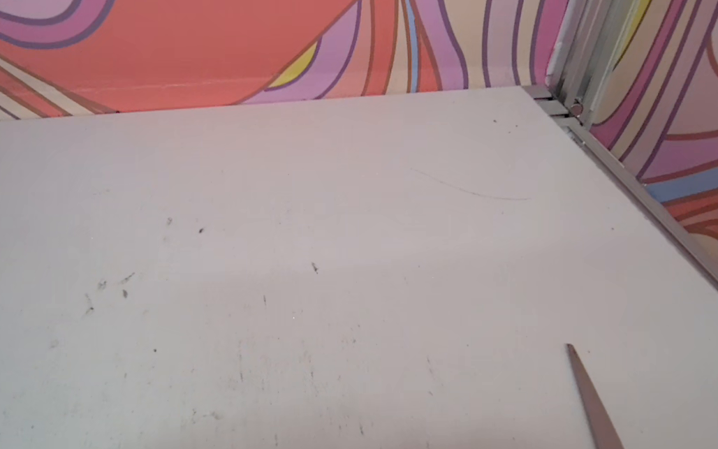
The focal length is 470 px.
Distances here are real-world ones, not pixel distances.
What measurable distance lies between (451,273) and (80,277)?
197 mm

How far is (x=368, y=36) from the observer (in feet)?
1.36

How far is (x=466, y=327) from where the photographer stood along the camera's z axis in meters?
0.23

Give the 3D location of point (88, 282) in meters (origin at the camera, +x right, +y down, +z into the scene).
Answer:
(-0.142, 0.029, 0.237)

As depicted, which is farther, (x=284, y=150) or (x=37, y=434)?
(x=284, y=150)

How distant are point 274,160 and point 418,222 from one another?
112 millimetres

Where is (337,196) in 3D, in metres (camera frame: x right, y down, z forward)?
(-0.015, -0.015, 0.302)

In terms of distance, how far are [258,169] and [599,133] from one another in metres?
0.30

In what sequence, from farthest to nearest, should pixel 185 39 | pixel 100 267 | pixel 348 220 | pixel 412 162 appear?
pixel 185 39 → pixel 412 162 → pixel 348 220 → pixel 100 267

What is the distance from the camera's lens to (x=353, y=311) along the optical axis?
0.23 m

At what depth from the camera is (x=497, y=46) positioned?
443mm

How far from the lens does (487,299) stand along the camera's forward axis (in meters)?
0.24

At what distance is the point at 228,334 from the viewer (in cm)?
21.6

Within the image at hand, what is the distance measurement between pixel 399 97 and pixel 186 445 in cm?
30.9

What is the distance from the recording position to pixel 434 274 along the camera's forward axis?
0.25 m

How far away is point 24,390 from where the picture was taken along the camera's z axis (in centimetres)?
18.9

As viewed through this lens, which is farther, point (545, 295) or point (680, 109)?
point (680, 109)

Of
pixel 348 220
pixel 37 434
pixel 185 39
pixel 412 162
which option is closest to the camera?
pixel 37 434

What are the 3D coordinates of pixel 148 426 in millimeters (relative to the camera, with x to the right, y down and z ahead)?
(-86, 77, 180)

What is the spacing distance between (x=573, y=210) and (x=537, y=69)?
0.21 m

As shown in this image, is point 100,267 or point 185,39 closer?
point 100,267

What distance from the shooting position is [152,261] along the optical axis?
250mm

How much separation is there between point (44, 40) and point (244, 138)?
0.17 metres
